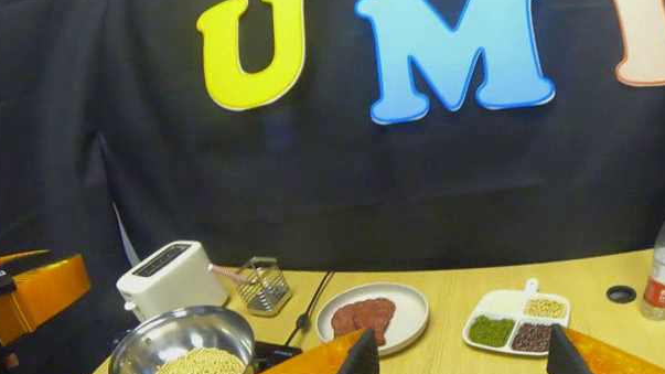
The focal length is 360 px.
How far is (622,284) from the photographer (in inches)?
17.63

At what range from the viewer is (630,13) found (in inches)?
15.48

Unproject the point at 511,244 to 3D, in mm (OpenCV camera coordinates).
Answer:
(357, 137, 642)

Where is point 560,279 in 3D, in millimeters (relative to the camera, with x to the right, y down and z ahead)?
(414, 206, 539)

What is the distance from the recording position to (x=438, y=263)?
0.73m

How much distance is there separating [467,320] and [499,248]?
0.21 meters

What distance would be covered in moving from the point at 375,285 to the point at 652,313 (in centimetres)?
51.2

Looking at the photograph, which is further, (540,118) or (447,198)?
(447,198)

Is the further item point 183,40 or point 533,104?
point 183,40

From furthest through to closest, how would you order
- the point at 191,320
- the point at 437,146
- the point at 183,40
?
the point at 183,40, the point at 437,146, the point at 191,320

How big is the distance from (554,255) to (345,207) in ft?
1.51

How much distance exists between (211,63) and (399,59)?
456mm

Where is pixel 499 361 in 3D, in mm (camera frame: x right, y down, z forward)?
(216, 291, 411)

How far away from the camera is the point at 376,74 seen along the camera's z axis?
640mm

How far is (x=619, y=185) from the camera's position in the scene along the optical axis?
50.5cm

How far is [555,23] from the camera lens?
0.47m

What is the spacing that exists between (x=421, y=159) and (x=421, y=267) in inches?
10.93

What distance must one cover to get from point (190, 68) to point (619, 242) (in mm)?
1099

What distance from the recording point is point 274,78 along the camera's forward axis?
2.352 feet

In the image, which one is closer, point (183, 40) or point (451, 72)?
point (451, 72)

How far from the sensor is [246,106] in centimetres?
76.3

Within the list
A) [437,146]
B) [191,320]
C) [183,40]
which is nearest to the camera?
[191,320]

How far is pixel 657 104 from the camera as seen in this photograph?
42.2 centimetres
